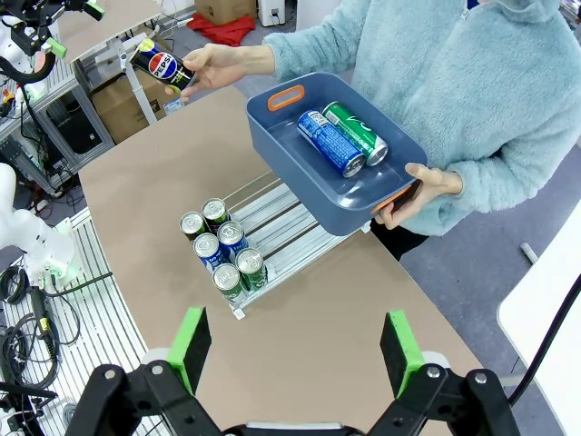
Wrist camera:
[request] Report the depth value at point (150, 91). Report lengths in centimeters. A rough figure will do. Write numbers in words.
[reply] One hundred eighty-five centimetres.
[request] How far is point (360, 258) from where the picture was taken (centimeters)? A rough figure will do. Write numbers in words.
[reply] Seventy-five centimetres.
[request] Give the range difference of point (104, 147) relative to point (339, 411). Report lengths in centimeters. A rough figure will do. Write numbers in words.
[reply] One hundred twenty-seven centimetres.
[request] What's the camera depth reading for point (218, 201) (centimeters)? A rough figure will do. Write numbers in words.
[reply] Sixty-nine centimetres.
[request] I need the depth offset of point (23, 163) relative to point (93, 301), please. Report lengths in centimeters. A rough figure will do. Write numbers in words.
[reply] Sixty-two centimetres.
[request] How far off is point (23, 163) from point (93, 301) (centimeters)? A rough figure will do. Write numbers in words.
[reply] One hundred thirty-three centimetres.
